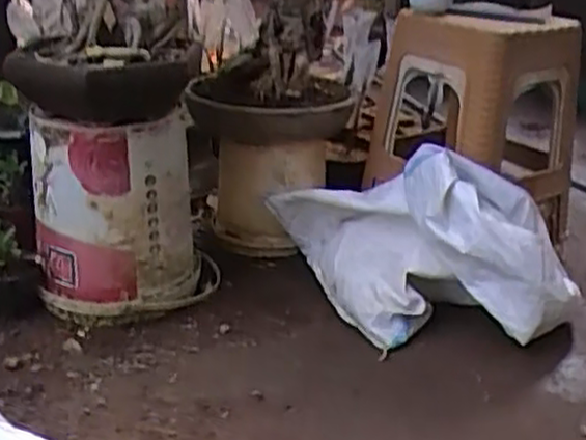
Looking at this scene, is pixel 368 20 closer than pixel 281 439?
No

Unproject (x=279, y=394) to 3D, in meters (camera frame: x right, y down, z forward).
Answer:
(-0.023, 0.302, 1.358)

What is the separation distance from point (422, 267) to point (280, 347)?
308 millimetres

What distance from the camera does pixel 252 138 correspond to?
1879 mm

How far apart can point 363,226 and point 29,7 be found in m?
1.26

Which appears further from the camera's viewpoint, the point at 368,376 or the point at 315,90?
the point at 315,90

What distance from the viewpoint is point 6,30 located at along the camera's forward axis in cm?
239.4

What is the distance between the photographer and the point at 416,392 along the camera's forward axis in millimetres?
1355

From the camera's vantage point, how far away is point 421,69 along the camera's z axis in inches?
76.62

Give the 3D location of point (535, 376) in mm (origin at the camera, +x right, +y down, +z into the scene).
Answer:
(413, 266, 1338)

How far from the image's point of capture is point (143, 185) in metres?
1.51

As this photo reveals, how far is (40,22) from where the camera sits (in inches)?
88.22

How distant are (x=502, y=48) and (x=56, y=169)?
903 mm

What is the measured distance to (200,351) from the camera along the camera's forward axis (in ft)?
4.90

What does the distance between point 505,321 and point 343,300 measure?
323 millimetres

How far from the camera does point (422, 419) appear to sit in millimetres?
1295

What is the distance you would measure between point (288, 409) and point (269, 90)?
81.7cm

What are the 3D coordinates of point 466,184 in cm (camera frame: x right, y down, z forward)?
(31.6, -6.5, 143.2)

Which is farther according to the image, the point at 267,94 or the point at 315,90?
the point at 315,90

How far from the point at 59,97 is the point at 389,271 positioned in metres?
0.71

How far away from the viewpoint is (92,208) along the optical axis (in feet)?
4.88

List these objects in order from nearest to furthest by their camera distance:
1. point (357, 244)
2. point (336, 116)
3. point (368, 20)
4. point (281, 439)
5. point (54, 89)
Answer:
point (281, 439) → point (54, 89) → point (357, 244) → point (336, 116) → point (368, 20)

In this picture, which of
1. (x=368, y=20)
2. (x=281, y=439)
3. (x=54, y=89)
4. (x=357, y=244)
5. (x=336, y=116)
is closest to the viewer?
(x=281, y=439)
